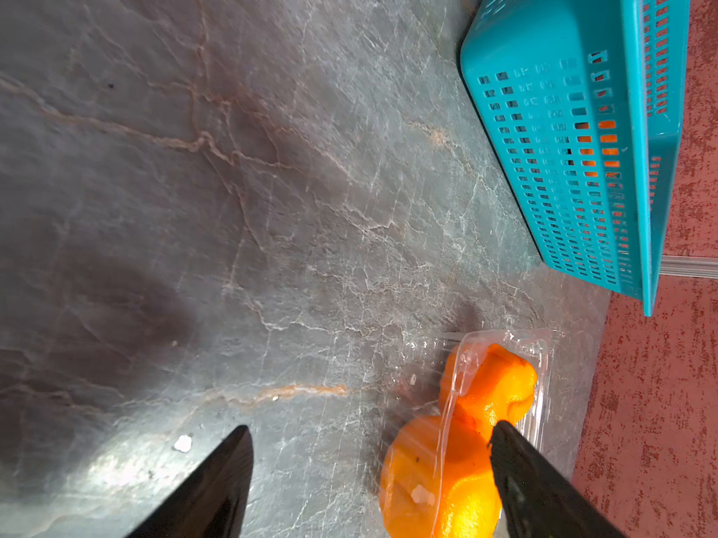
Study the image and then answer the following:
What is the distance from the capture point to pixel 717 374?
22.69 inches

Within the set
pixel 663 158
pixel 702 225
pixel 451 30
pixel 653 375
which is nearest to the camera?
pixel 451 30

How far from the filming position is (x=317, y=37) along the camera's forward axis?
0.467 ft

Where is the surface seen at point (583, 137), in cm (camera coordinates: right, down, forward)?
(14.7, -8.1, 19.0)

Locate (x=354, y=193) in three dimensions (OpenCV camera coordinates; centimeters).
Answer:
(-0.2, -3.9, 16.6)

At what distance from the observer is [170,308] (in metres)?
0.115

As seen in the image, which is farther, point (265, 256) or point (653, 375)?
point (653, 375)

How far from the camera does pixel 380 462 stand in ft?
0.659

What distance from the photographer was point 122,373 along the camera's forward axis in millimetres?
107

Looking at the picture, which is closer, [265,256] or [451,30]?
[265,256]

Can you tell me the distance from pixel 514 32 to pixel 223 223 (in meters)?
0.189

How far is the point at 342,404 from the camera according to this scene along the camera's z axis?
174 mm

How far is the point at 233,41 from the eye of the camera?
4.71 inches

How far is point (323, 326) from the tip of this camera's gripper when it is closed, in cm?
7.2

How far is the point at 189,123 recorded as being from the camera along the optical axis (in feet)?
0.370

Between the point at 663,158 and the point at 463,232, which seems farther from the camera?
the point at 663,158

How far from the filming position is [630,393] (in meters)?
0.646

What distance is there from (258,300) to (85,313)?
0.183ft

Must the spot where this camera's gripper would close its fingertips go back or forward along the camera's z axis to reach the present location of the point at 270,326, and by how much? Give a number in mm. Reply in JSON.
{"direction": "forward", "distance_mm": 46}

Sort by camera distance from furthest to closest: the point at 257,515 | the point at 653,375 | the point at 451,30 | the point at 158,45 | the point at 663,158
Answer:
the point at 653,375 > the point at 663,158 > the point at 451,30 > the point at 257,515 > the point at 158,45

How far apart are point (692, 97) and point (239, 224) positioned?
65.4 centimetres

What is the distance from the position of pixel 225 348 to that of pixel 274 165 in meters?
0.076

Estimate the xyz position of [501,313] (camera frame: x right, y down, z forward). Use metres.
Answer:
(0.148, 0.043, 0.305)

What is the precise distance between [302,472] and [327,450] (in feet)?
0.053

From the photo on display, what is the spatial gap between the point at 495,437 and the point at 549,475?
0.070 ft

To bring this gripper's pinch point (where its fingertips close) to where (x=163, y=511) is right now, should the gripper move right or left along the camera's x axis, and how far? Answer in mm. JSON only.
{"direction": "left", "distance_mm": 46}

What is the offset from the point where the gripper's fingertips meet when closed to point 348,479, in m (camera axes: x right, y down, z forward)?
(-0.010, 0.069, 0.088)
